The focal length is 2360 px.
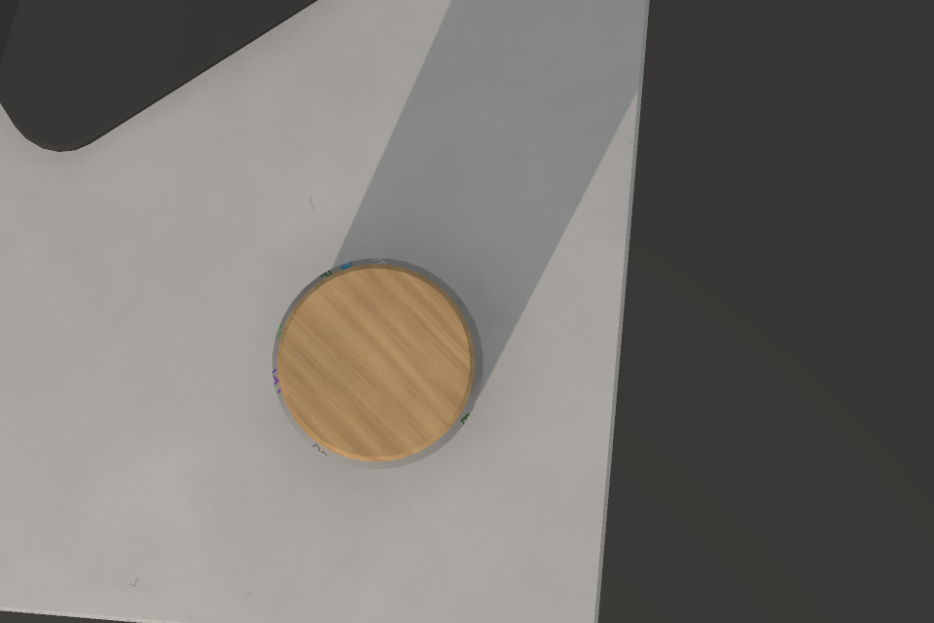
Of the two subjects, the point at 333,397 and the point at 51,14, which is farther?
the point at 51,14

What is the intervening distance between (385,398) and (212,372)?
0.177 m

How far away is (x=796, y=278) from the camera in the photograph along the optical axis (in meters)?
1.826

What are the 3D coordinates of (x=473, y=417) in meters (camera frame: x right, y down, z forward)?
(0.003, 0.050, 1.120)

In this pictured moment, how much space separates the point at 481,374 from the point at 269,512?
179mm

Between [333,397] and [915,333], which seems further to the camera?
[915,333]

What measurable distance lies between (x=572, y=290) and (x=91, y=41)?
0.257 meters

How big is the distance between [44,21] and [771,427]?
2.812 ft

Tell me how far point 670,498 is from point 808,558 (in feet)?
0.379

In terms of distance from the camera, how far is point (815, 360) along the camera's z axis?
5.982 ft

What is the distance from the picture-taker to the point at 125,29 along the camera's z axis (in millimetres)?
1118

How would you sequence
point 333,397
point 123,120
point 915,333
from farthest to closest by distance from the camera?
point 915,333 > point 123,120 > point 333,397

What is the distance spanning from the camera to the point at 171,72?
1117 mm

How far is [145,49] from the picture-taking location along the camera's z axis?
111.8cm

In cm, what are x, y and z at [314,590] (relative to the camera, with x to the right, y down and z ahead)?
(-7.2, 13.2, 111.7)

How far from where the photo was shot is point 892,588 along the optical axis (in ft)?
5.958

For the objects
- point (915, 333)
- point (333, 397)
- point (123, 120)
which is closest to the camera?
point (333, 397)

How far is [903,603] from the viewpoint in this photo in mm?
1815

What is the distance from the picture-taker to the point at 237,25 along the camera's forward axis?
44.03 inches

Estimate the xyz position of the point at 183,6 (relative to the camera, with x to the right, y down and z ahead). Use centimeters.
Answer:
(-13.5, -14.5, 111.9)

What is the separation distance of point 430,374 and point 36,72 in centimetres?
27.8

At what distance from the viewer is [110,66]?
1.118m

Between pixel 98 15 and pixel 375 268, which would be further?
pixel 98 15
